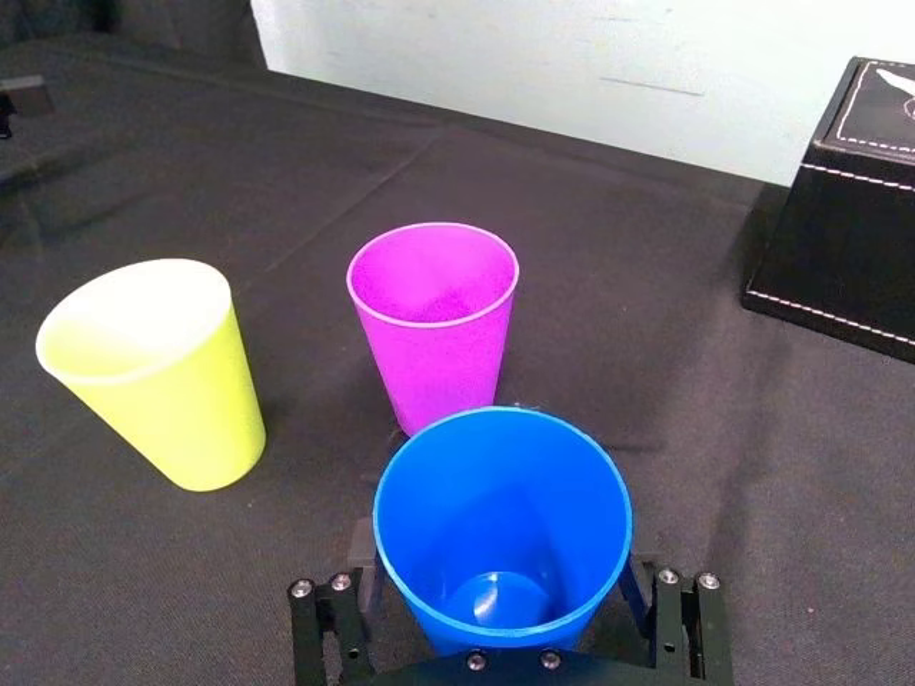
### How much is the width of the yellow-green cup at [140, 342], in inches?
about 2.4 inches

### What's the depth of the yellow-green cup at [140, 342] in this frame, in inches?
about 8.8 inches

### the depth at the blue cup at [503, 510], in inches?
about 7.0 inches

